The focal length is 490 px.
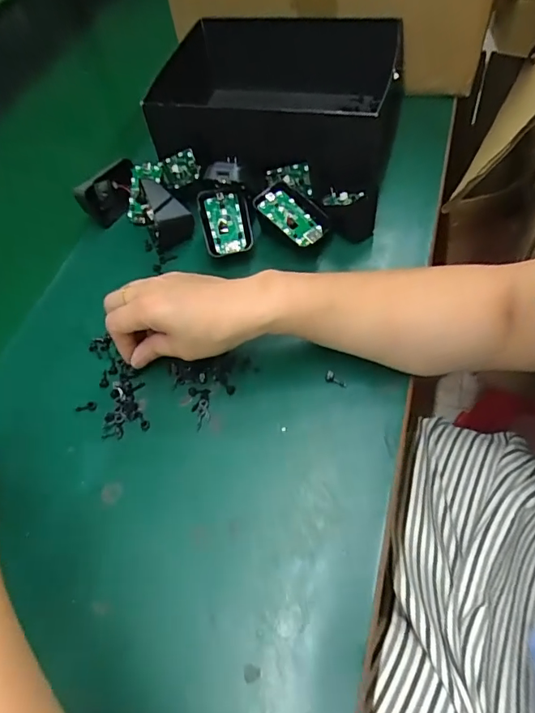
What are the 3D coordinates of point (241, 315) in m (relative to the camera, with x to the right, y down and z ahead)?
(-0.018, -0.029, 0.344)

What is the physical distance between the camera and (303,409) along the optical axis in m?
0.378

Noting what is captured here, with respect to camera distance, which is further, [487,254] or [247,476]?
[487,254]

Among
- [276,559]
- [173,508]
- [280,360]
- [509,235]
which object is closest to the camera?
[276,559]

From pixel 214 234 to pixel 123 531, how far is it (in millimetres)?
271

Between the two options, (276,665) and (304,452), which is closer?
(276,665)

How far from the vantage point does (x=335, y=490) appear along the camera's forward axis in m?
0.345

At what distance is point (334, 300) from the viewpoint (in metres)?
0.337

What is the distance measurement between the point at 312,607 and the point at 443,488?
0.732 ft

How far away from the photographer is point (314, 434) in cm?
36.9

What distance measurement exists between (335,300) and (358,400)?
8.5 centimetres

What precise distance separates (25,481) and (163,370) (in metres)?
0.129

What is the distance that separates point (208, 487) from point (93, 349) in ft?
0.540

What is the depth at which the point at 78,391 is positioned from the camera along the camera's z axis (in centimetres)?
40.3

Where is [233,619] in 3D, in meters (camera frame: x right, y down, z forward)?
(-0.021, 0.162, 0.303)

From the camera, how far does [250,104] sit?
2.173 ft

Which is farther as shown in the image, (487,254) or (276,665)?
(487,254)

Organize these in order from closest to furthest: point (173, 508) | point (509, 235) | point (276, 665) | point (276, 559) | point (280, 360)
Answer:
point (276, 665), point (276, 559), point (173, 508), point (280, 360), point (509, 235)

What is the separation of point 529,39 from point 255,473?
605 mm

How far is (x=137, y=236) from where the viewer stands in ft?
1.646

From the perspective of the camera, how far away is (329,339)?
14.14 inches

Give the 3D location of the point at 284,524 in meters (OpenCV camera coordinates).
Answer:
(0.011, 0.114, 0.333)

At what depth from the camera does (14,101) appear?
125.7 cm
